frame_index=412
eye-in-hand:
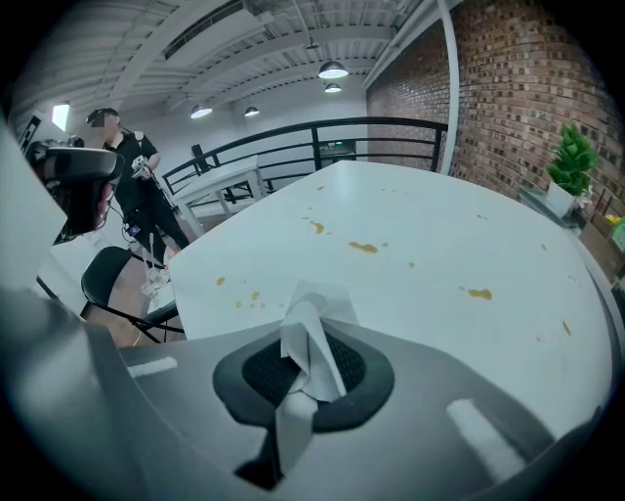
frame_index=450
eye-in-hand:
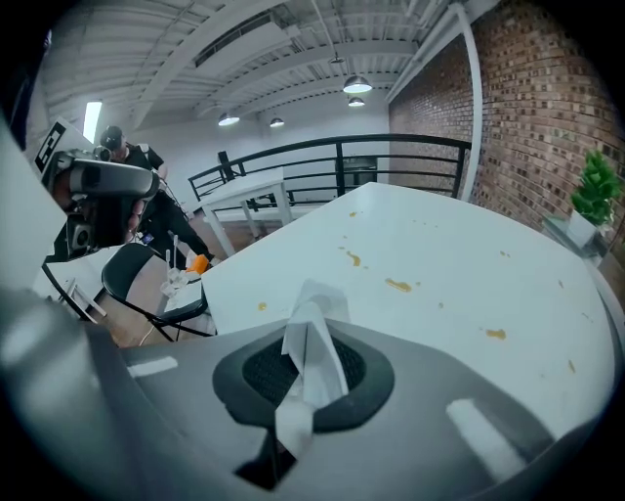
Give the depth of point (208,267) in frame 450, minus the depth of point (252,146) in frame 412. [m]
-3.92 metres
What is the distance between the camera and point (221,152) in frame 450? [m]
2.70 metres
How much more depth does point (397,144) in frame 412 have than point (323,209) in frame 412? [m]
2.32 metres
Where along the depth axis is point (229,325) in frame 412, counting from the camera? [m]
0.11 metres
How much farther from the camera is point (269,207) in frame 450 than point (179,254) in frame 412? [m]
2.13 metres
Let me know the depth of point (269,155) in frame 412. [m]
4.91 metres
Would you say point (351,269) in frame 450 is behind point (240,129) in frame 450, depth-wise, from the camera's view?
no
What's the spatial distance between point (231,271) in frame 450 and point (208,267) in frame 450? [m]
0.82 metres
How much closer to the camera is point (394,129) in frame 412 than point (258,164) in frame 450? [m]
2.87 metres
